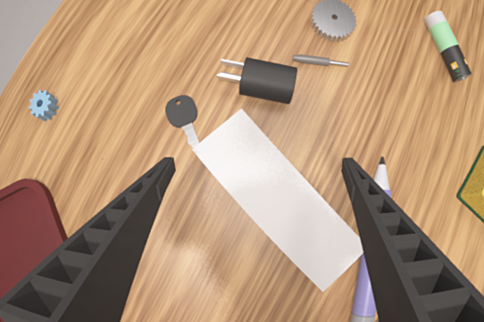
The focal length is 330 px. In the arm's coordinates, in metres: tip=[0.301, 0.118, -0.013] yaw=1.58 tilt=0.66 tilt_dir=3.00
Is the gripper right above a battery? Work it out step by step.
Battery: pixel (447, 46)
Spot straight below the gripper: (252, 175)
Error right in the image ≈ 0.182 m
Error up in the image ≈ 0.118 m
Image right, in the arm's axes = (cos(yaw), sin(yaw)) = (cos(1.58), sin(1.58)) = (-0.009, 1.000)
Image up, in the arm's axes = (-sin(yaw), cos(yaw)) = (-1.000, -0.009)
Move = error right × image right + error up × image up = 0.182 × (-0.009, 1.000) + 0.118 × (-1.000, -0.009) = (-0.120, 0.181) m
New position = tip + move = (0.301, 0.118) + (-0.120, 0.181) = (0.181, 0.299) m
Length of the move = √((-0.120)² + 0.181²) = 0.217 m
Lined up (within 0.02 m)? 0.217 ≥ 0.02, so no
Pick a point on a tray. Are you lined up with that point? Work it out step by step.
Tray: pixel (9, 238)
Spot straight below the gripper: (252, 175)
Error right in the image ≈ -0.212 m
Error up in the image ≈ -0.065 m
Image right, in the arm's axes = (cos(yaw), sin(yaw)) = (cos(1.58), sin(1.58)) = (-0.009, 1.000)
Image up, in the arm's axes = (-sin(yaw), cos(yaw)) = (-1.000, -0.009)
Move = error right × image right + error up × image up = -0.212 × (-0.009, 1.000) + (-0.065) × (-1.000, -0.009) = (0.067, -0.211) m
New position = tip + move = (0.301, 0.118) + (0.067, -0.211) = (0.368, -0.093) m
Length of the move = √(0.067² + (-0.211)²) = 0.221 m
Lined up (within 0.02 m)? 0.221 ≥ 0.02, so no
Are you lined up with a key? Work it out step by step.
Key: pixel (183, 116)
Spot straight below the gripper: (252, 175)
Error right in the image ≈ -0.054 m
Error up in the image ≈ 0.048 m
Image right, in the arm's axes = (cos(yaw), sin(yaw)) = (cos(1.58), sin(1.58)) = (-0.009, 1.000)
Image up, in the arm's axes = (-sin(yaw), cos(yaw)) = (-1.000, -0.009)
Move = error right × image right + error up × image up = -0.054 × (-0.009, 1.000) + 0.048 × (-1.000, -0.009) = (-0.048, -0.054) m
New position = tip + move = (0.301, 0.118) + (-0.048, -0.054) = (0.253, 0.064) m
Length of the move = √((-0.048)² + (-0.054)²) = 0.072 m
Lined up (within 0.02 m)? 0.072 ≥ 0.02, so no
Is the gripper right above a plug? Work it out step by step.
Plug: pixel (262, 79)
Spot straight below the gripper: (252, 175)
Error right in the image ≈ 0.008 m
Error up in the image ≈ 0.071 m
Image right, in the arm's axes = (cos(yaw), sin(yaw)) = (cos(1.58), sin(1.58)) = (-0.009, 1.000)
Image up, in the arm's axes = (-sin(yaw), cos(yaw)) = (-1.000, -0.009)
Move = error right × image right + error up × image up = 0.008 × (-0.009, 1.000) + 0.071 × (-1.000, -0.009) = (-0.071, 0.007) m
New position = tip + move = (0.301, 0.118) + (-0.071, 0.007) = (0.230, 0.125) m
Length of the move = √((-0.071)² + 0.007²) = 0.071 m
Lined up (within 0.02 m)? 0.071 ≥ 0.02, so no
